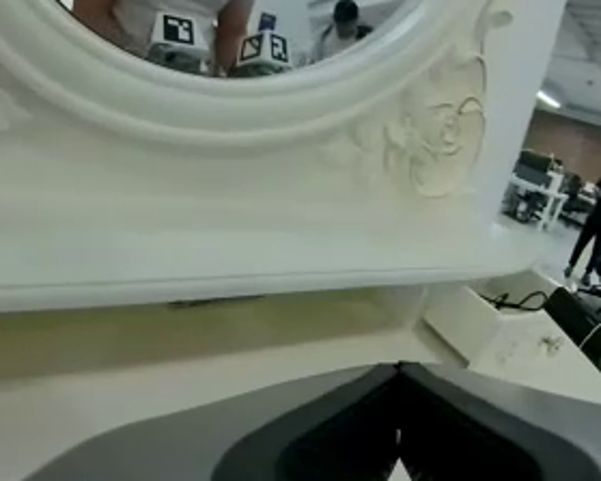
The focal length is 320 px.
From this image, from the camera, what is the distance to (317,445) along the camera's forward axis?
0.241ft

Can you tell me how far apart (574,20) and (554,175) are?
2634mm

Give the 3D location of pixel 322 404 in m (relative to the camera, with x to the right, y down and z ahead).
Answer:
(0.004, 0.044, 0.085)

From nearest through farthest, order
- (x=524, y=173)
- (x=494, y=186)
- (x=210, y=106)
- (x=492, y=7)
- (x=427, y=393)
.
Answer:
(x=427, y=393)
(x=210, y=106)
(x=492, y=7)
(x=494, y=186)
(x=524, y=173)

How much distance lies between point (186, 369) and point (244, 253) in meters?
0.10

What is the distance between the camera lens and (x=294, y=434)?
7.1 centimetres

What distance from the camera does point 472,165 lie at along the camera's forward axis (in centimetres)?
36.7

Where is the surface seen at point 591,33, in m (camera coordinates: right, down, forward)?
(2.919, -2.178, 2.082)

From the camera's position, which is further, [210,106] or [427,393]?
[210,106]

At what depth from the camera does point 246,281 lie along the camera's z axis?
0.19 metres

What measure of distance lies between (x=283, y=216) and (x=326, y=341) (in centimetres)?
11.6

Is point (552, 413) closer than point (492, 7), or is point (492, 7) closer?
point (552, 413)

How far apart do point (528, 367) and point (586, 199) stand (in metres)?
5.70

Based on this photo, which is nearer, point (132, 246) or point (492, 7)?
point (132, 246)

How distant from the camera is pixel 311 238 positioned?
0.26 m

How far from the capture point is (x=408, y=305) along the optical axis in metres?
0.30

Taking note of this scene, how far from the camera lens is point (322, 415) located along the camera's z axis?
7.9cm

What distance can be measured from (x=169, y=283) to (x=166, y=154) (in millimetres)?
117

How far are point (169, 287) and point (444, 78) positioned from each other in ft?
1.04

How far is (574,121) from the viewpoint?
3.74 m

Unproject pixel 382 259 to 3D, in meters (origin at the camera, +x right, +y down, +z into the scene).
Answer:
(0.060, 0.015, 0.239)

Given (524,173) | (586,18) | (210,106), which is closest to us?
(210,106)

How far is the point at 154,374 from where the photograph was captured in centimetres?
23.0
